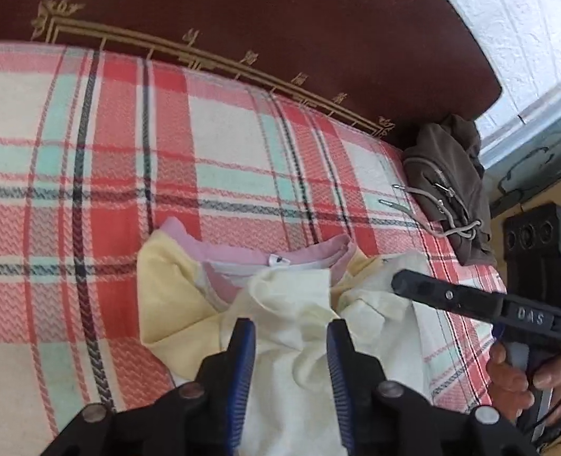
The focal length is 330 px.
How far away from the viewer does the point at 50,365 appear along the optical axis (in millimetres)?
125

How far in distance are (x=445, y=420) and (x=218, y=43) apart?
0.321m

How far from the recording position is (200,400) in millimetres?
73

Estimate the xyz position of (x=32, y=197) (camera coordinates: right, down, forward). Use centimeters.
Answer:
(-15.1, -2.2, 15.6)

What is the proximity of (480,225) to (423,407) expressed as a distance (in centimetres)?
54.0

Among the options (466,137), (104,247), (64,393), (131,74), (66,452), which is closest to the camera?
(66,452)

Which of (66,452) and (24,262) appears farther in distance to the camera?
(24,262)

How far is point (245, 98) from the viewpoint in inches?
12.43

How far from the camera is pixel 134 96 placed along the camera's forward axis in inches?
9.32

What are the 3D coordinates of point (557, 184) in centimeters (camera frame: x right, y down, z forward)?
(104.0, -19.1, 89.5)

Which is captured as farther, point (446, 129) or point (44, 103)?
point (446, 129)

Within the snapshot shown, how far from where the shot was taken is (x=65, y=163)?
7.03 inches

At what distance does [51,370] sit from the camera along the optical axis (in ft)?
0.407

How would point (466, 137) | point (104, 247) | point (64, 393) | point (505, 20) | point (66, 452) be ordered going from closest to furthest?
point (66, 452) < point (64, 393) < point (104, 247) < point (505, 20) < point (466, 137)

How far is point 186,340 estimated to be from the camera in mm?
163

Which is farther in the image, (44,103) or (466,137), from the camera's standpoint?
(466,137)

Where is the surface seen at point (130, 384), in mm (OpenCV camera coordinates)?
(-81, 81, 146)

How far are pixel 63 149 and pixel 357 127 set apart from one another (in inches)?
15.43

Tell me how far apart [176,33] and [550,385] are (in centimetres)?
39.4

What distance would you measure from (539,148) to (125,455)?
3.817 ft

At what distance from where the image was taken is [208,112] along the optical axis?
0.902 ft

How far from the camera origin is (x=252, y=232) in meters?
0.246

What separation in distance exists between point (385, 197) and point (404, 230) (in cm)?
4.7
